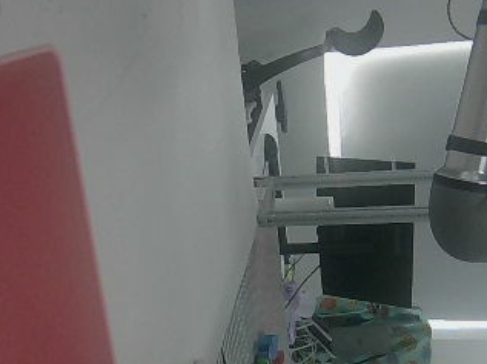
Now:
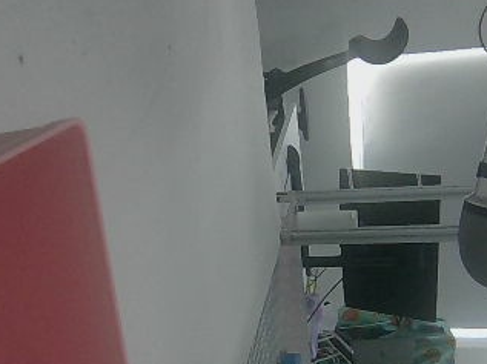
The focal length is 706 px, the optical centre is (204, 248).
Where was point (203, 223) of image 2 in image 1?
[180, 194]
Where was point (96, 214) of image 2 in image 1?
[71, 141]
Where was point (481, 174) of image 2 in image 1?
[450, 147]
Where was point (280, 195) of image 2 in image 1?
[257, 180]
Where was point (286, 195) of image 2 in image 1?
[263, 180]
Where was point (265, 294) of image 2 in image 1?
[242, 272]
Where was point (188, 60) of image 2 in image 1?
[163, 32]
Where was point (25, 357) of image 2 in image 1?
[3, 287]
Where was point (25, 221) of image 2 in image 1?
[2, 150]
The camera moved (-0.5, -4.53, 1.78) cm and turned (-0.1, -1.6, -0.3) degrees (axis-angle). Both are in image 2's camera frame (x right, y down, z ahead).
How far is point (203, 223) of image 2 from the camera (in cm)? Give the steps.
Same point in image 1: (180, 194)
Lens distortion: small
Corrected for the turn = (180, 194) rotated by (0.1, 1.6, 0.3) degrees = (200, 193)
Shift in y = 193 - 223 = -30 px
Pixels from centre = 193 - 248 = -55 px
Depth = (focal length × move down - pixels from centre × move ahead) / shift = (706 × (-4.53) - (-55) × 1.78) / (-30) = (-3198.18 - (-97.9)) / (-30) = -3100.28 / (-30) = 103.3 cm
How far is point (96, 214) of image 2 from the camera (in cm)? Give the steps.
Same point in image 1: (71, 141)
Lens distortion: small
Corrected for the turn = (71, 141) rotated by (0.1, 1.6, 0.3) degrees = (92, 140)
Shift in y = 140 - 214 = -74 px
Pixels from centre = 140 - 248 = -108 px
Depth = (focal length × move down - pixels from centre × move ahead) / shift = (706 × (-4.53) - (-108) × 1.78) / (-74) = (-3198.18 - (-192.24)) / (-74) = -3005.94 / (-74) = 40.6 cm
